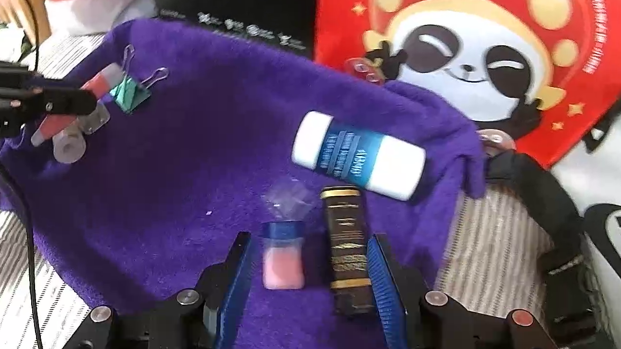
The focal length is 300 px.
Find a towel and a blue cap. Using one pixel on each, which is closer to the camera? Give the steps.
Towel: pixel (163, 187), depth ~ 18.6 cm
Blue cap: pixel (272, 229), depth ~ 14.3 cm
Compare the depths: 14.3 < 18.6
Closer: blue cap
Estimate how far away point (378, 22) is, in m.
0.181
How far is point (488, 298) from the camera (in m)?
0.160
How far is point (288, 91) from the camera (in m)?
0.220
